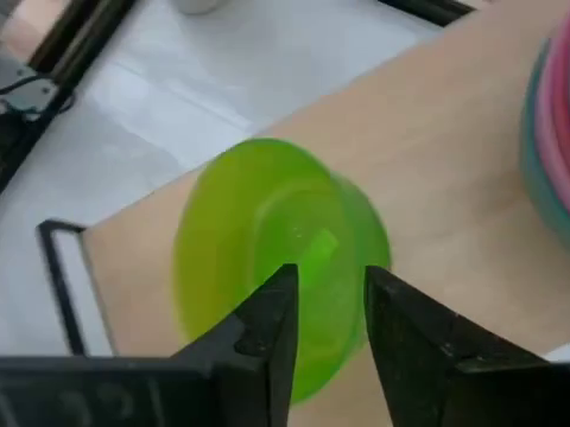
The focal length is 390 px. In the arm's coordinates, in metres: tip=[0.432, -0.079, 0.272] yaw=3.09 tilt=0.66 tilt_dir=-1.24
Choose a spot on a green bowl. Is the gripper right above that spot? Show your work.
Green bowl: at (555, 208)
Going straight down, the gripper lands at: (371, 296)
Gap right in the picture: about 0.083 m
Gap up in the picture: about 0.033 m
Picture right, in the arm's axes = (cos(yaw), sin(yaw)) = (cos(3.09), sin(3.09)) = (-0.999, 0.052)
Picture up, in the arm's axes = (-sin(yaw), cos(yaw)) = (-0.052, -0.999)
Move = gap right * picture right + gap up * picture up = 0.083 * (-0.999, 0.052) + 0.033 * (-0.052, -0.999) = (-0.085, -0.029) m
New position = tip + move = (0.432, -0.079) + (-0.085, -0.029) = (0.347, -0.108) m
Distance to move = sqrt((-0.085)^2 + (-0.029)^2) = 0.090 m
Lined up (within 0.02 m)? 0.090 >= 0.02, so no
